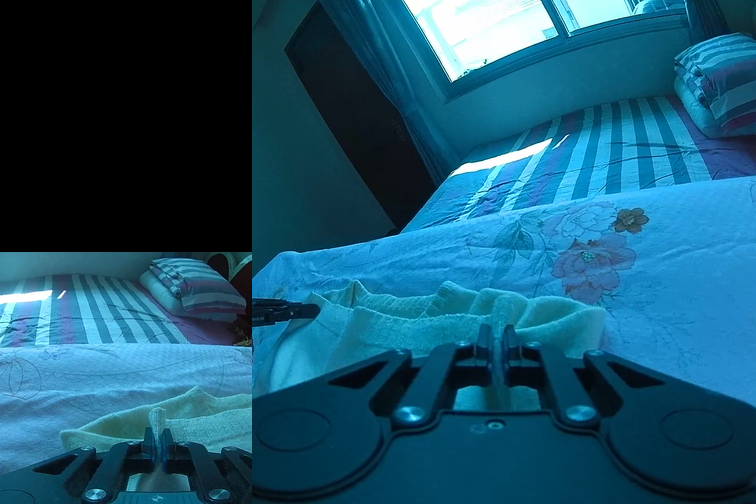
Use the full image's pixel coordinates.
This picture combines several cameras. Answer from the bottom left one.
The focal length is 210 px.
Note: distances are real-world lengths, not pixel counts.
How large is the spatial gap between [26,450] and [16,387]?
0.07 meters

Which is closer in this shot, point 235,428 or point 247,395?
point 235,428

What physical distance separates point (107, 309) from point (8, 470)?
1.05 meters

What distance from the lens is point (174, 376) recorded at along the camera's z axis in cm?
24.8

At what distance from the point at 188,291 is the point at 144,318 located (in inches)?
12.74

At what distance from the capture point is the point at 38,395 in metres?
0.19

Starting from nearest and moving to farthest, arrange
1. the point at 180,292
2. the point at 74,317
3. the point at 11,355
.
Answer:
the point at 11,355 < the point at 74,317 < the point at 180,292

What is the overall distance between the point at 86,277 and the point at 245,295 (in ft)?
4.02

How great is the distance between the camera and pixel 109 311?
1.08m

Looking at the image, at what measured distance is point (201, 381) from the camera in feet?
0.82

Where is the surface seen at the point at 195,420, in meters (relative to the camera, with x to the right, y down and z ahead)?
(0.061, 0.037, 0.177)

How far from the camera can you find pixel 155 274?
1.38 meters

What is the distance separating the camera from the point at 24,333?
2.574 ft

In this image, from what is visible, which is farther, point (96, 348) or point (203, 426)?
point (96, 348)

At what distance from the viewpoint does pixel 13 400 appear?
177 mm

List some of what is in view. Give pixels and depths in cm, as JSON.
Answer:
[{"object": "striped bedspread", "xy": [101, 311], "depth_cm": 105.9}, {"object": "folded striped quilt", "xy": [194, 286], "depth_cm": 110.8}, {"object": "floral sheet", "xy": [73, 401], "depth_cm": 19.1}, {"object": "pale yellow knitted sweater", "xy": [241, 427], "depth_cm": 17.5}]

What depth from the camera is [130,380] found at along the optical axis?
0.755 ft

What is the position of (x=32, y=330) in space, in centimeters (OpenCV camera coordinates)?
(-39.7, -19.9, 81.5)
